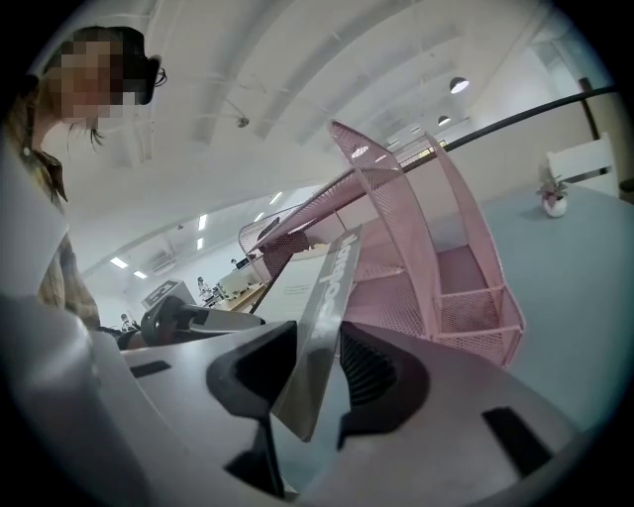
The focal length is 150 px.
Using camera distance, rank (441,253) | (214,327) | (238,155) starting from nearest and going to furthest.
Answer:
1. (214,327)
2. (441,253)
3. (238,155)

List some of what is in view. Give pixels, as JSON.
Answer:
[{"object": "organizer", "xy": [426, 257]}]

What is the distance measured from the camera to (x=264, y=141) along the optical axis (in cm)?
311.4

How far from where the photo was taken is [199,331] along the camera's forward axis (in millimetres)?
117

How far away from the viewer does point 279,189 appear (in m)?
3.315

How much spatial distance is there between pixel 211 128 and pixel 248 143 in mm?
964

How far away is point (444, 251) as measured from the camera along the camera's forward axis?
1.094 ft

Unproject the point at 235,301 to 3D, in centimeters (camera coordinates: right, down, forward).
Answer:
(-80.5, 51.3, 131.4)

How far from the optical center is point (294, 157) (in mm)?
3719

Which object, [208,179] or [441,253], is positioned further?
[208,179]

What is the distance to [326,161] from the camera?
15.052 ft

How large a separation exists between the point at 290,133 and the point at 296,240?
149.71 inches

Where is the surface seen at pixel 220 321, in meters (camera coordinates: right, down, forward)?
(-0.101, 0.075, 0.131)

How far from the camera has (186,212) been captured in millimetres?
1889

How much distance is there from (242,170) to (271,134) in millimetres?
1347

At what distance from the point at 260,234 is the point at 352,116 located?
4.767 metres

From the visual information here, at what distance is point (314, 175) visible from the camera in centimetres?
416.8

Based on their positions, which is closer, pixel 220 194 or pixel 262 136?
pixel 220 194
